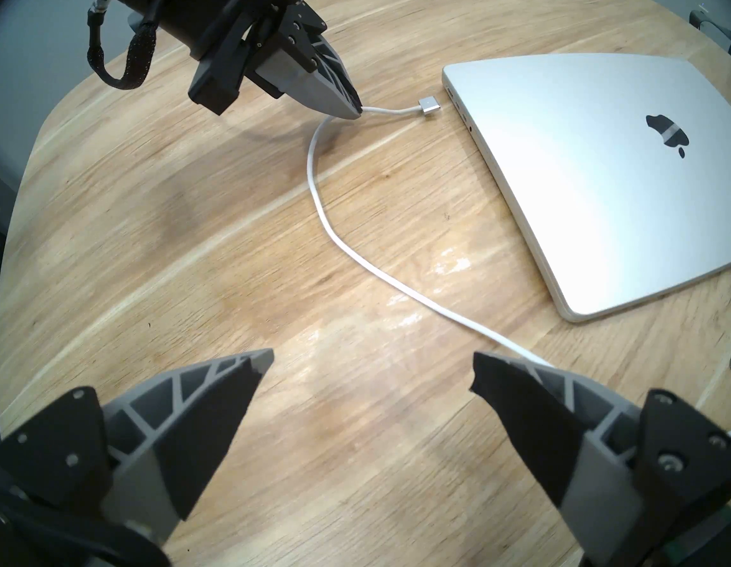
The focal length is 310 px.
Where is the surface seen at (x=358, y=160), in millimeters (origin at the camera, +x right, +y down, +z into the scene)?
(-5, -90, 222)

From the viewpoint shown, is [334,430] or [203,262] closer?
[334,430]

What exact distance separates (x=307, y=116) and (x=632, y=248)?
0.831 ft

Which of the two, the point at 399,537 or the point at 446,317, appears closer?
the point at 399,537

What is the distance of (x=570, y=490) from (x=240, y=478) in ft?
0.49

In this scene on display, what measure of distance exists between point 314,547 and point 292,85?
0.836ft

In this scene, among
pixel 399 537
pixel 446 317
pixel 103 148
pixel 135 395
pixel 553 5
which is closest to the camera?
pixel 135 395

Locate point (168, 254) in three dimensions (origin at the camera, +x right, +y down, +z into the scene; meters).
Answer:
(-0.140, -0.020, 0.209)

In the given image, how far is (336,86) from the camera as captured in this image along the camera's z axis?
0.660 ft

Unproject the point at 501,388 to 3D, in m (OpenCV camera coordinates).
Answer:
(0.043, 0.033, 0.094)

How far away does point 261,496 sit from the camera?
0.14m

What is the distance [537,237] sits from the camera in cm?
16.3

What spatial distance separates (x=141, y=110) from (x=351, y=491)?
0.41 m

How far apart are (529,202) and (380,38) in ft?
0.83

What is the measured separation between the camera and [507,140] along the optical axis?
193mm

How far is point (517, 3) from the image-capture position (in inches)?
12.11

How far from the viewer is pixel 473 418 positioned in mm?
146

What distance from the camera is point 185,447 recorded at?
6.7cm

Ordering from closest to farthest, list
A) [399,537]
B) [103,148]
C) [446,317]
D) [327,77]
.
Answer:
[399,537]
[446,317]
[327,77]
[103,148]

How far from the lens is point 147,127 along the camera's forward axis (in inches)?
11.02

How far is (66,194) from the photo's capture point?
260 millimetres

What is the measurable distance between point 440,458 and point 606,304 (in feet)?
0.37
